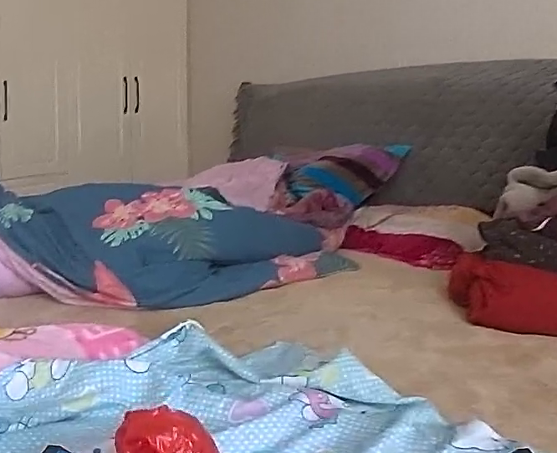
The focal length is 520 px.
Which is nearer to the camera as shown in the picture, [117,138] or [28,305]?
[28,305]

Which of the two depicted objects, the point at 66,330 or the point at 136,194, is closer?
the point at 66,330

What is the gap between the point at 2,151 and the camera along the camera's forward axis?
8.273 feet

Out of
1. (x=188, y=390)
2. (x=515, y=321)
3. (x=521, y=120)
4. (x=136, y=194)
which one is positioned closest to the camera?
(x=188, y=390)

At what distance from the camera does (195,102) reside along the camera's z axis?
10.499ft

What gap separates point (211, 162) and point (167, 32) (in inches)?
36.45

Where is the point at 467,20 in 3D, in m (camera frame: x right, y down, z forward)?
(0.701, -0.809, 1.761)

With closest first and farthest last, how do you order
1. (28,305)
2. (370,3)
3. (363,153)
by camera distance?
(28,305)
(363,153)
(370,3)

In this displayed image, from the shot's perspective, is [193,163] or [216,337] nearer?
[216,337]

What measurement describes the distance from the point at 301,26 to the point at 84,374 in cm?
227.2

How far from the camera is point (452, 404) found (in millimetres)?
514

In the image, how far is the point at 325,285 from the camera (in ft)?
3.527

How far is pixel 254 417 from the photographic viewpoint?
45.4 centimetres

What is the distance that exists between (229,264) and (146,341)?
1.301 ft

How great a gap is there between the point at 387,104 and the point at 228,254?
1.076m

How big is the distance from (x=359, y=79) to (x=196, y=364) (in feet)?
5.499

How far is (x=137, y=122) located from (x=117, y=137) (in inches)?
6.39

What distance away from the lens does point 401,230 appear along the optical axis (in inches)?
56.38

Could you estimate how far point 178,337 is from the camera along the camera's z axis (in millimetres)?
616

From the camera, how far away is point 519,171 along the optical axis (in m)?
0.980

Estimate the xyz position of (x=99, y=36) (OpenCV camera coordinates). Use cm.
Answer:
(-105.6, -117.0, 281.2)

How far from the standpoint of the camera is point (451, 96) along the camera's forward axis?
1644mm

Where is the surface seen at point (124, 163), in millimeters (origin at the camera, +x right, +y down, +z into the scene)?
(-930, -399, 3014)
